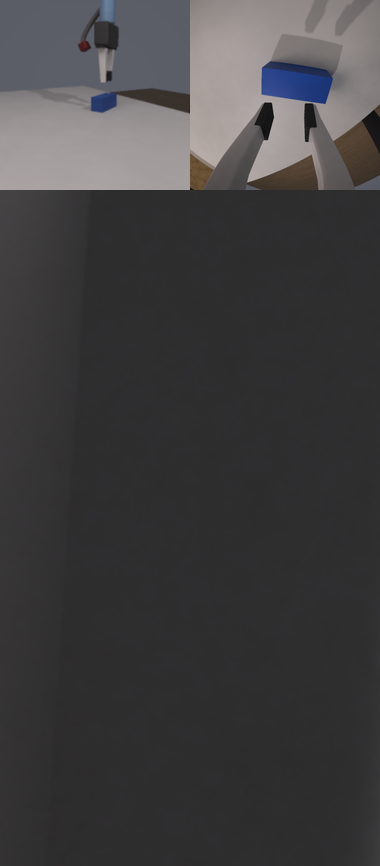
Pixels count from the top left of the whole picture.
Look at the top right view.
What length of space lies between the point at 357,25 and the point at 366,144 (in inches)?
76.70

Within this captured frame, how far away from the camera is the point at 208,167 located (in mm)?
512

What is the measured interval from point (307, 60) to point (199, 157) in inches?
28.90

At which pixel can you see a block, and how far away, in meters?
(295,82), 0.135 meters

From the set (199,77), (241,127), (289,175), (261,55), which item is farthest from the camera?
(289,175)

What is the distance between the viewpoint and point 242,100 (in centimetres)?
20.9

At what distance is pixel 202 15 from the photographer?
0.449 ft

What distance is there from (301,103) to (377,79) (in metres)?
0.146

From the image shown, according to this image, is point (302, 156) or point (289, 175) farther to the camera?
point (289, 175)

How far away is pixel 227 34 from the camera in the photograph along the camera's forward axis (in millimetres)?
153

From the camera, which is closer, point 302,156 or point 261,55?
point 261,55

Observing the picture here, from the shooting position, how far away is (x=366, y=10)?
0.103m

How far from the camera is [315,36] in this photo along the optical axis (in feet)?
0.459

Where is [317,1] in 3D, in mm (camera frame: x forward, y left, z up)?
(115, -39, 129)

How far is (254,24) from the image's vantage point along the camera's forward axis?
0.467ft

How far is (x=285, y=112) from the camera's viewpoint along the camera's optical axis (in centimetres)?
20.8

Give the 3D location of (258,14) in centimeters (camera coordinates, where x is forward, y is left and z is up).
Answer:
(13.4, 4.3, 11.7)

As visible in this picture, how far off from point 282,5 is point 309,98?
13.7 centimetres
